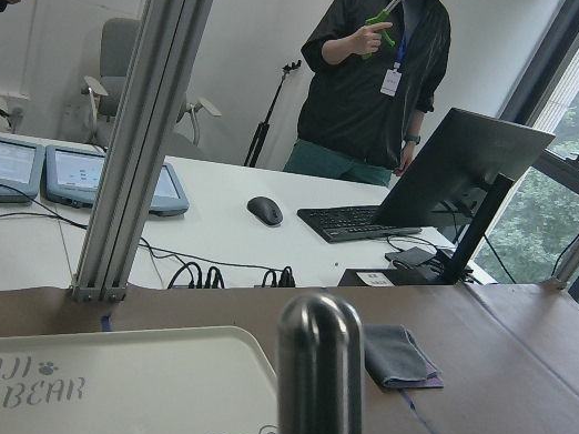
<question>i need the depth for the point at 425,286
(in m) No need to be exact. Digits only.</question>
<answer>1.1</answer>
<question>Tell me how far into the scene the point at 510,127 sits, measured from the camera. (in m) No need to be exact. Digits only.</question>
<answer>1.2</answer>
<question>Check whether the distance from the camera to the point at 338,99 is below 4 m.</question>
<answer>Yes.</answer>
